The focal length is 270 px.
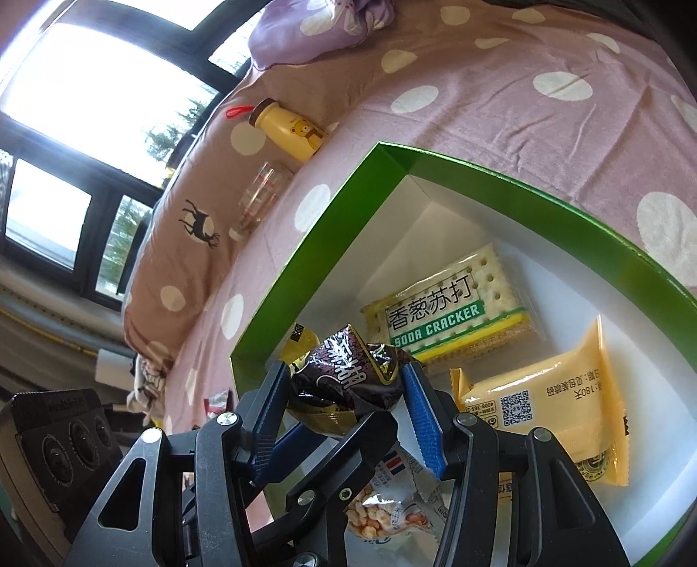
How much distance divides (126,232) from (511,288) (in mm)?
1423

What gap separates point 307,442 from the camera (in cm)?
11.7

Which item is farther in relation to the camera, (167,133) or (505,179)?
(167,133)

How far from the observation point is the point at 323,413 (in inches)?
3.93

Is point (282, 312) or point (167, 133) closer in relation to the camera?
point (282, 312)

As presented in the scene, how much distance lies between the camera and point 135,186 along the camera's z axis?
0.80 meters

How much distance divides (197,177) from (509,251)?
20.50 inches

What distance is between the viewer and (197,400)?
1.281 feet

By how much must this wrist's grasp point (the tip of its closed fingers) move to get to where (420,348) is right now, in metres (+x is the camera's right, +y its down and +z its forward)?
(0.040, -0.009, 0.017)

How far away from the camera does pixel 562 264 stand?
10.1 centimetres

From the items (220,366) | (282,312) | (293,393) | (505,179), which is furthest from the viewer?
(220,366)

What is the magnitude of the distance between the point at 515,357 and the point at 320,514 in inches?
4.72

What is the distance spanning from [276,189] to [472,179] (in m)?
0.37

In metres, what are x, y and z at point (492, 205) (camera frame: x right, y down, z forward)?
(0.074, -0.047, 0.117)

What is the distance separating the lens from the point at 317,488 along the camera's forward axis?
7.6 cm

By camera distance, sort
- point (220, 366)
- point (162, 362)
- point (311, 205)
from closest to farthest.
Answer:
point (311, 205) → point (220, 366) → point (162, 362)

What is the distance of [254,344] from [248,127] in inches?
15.91

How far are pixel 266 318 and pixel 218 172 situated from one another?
0.38 metres

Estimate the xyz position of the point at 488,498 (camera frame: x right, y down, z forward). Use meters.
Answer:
(0.033, 0.047, 0.043)

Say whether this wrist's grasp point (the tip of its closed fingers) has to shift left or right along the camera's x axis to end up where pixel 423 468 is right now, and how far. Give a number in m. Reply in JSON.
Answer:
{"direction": "right", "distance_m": 0.034}

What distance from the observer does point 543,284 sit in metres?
0.12

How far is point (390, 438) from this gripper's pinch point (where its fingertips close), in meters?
0.04

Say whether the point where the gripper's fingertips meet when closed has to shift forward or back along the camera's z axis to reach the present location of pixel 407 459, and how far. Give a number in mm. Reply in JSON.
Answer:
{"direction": "back", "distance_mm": 25}

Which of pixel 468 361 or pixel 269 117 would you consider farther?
pixel 269 117

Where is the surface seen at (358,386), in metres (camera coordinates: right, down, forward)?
(0.004, 0.032, 0.095)

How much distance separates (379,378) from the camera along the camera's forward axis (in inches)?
3.83

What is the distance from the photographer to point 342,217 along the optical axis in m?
0.17
